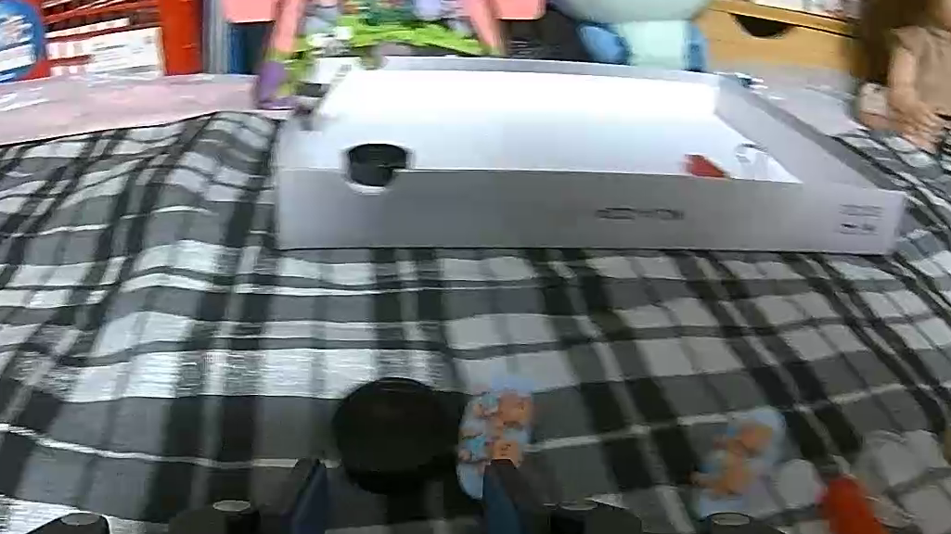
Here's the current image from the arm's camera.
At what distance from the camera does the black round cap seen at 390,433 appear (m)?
approximately 0.177 metres
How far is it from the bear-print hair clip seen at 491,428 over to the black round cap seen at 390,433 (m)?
approximately 0.028 metres
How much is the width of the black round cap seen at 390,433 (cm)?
approximately 3.3 centimetres
